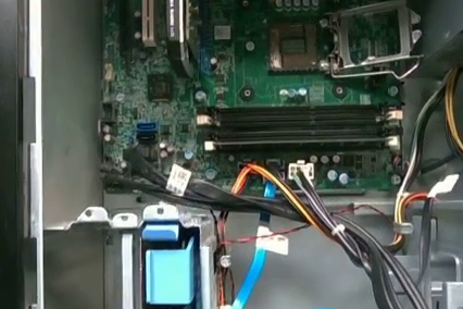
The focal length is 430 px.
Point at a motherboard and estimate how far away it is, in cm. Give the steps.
Location: (260, 41)
Edge pixels: (104, 55), (412, 59)
Apparent span = √((412 − 104)² + (59 − 55)²) = 308 px
Actual span ≈ 24.5 cm
Depth = focal length × actual span / apparent span = 430 × 24.5 / 308 = 34.2 cm
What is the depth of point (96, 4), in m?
0.345
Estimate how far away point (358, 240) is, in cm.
29.2
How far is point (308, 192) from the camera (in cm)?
30.4
